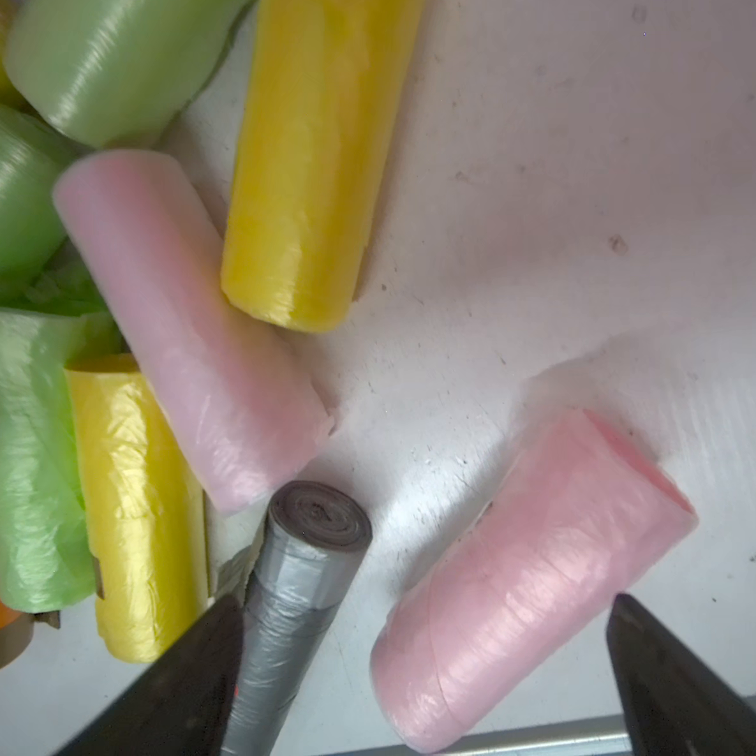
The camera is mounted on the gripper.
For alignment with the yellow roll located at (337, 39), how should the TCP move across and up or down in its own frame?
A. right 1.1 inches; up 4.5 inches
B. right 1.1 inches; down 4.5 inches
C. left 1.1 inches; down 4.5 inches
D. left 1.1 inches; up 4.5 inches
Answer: D. left 1.1 inches; up 4.5 inches
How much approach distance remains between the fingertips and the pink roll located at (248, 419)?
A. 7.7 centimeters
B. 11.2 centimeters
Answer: A. 7.7 centimeters
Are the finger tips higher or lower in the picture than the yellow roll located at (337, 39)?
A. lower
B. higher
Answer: A. lower
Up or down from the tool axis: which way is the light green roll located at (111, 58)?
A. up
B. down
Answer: A. up
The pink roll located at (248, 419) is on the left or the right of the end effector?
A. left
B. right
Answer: A. left
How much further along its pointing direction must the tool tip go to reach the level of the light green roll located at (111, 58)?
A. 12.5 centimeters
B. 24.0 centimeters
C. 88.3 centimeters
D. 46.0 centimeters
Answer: A. 12.5 centimeters
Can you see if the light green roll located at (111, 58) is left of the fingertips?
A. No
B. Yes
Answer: B. Yes
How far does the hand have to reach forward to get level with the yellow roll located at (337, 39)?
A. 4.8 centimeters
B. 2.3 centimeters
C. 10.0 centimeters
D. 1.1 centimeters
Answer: C. 10.0 centimeters
